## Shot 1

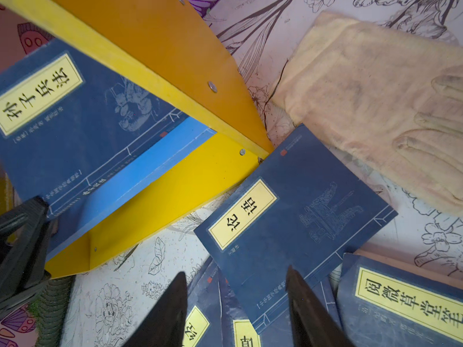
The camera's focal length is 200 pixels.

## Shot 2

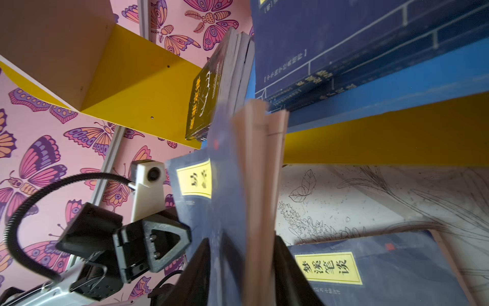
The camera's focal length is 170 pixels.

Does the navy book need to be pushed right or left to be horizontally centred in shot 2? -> Left.
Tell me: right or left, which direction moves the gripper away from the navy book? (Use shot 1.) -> Left.
